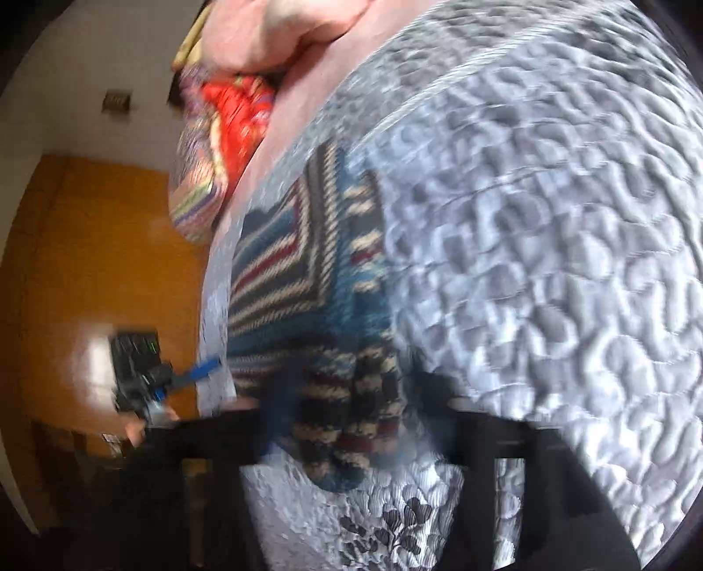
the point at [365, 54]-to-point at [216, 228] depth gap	68.9 centimeters
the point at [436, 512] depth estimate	12.7 centimeters
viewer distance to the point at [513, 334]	11.2 centimeters
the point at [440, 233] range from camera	15.7 centimeters
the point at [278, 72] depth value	63.5 centimeters
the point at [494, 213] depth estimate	12.9 centimeters
